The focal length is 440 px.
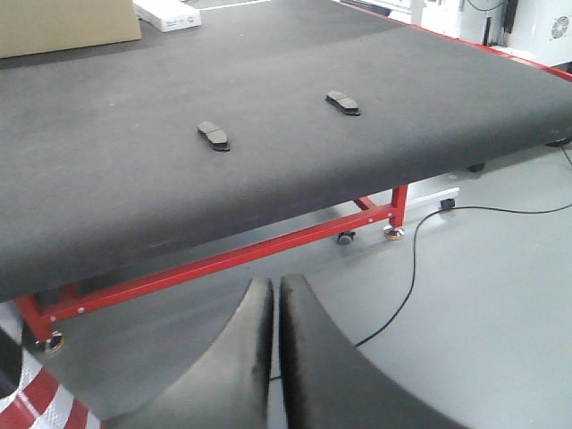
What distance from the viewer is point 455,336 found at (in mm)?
1372

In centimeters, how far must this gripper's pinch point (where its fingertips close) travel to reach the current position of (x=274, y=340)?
16.3

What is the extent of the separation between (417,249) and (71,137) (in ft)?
4.341

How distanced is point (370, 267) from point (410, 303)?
0.209 meters

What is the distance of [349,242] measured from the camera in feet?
5.772

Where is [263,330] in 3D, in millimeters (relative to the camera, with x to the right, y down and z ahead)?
(-3, 27, 87)

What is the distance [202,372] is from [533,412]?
4.566 ft

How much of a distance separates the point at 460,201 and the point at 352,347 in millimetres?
2080

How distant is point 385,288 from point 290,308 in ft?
5.035

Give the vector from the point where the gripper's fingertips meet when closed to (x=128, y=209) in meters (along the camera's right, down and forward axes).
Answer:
(-0.211, -0.010, 0.512)

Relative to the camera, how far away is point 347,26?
1.383 m

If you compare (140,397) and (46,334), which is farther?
(46,334)

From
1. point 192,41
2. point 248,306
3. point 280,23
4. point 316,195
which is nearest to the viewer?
point 248,306

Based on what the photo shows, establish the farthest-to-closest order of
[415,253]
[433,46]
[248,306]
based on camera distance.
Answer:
[415,253], [433,46], [248,306]

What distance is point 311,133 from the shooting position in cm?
78.3

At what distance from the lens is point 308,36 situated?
1321 mm

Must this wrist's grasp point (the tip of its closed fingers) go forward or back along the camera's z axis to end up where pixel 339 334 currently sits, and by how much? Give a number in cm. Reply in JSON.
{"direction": "back", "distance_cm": 3.5}

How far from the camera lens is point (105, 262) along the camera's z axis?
61.4cm

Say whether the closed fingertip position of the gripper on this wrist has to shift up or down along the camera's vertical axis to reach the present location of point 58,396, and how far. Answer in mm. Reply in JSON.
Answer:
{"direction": "down", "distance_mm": 345}

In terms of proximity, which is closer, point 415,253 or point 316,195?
point 316,195

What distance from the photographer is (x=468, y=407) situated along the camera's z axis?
1.180 m

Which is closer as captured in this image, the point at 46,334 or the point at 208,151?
the point at 208,151

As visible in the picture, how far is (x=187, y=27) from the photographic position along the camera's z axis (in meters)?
1.504

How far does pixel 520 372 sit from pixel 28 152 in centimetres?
135.9

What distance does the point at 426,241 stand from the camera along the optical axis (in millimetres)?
1751

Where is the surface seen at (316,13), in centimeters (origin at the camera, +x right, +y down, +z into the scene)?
(14.3, -63.8, 155.6)

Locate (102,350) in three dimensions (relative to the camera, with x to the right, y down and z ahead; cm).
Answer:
(-54.9, 49.2, 140.6)
